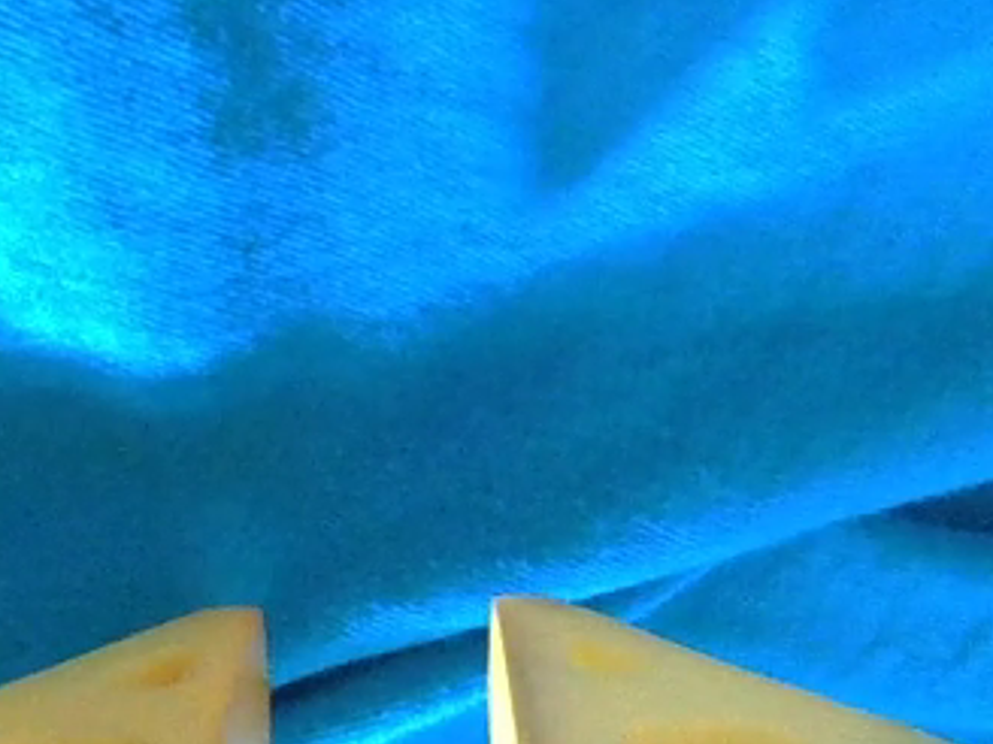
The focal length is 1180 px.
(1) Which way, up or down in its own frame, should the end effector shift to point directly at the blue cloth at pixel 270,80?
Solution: up
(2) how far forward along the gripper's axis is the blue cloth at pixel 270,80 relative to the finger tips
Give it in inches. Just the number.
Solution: 1.0
